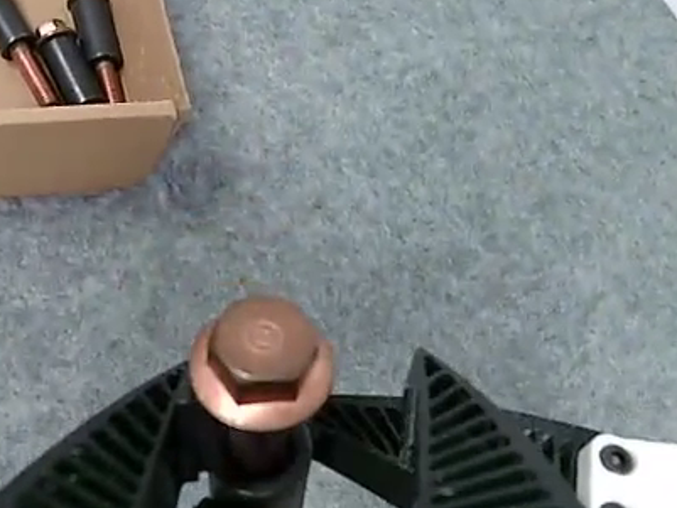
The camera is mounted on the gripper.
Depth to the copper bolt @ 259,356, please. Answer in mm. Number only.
111
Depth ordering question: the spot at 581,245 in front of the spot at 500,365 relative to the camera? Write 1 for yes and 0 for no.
0
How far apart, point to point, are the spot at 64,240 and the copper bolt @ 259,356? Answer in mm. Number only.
251
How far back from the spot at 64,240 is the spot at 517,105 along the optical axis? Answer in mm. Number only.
155
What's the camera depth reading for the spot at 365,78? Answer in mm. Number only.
455
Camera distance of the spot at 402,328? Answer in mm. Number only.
385
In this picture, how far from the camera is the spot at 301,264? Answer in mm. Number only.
379
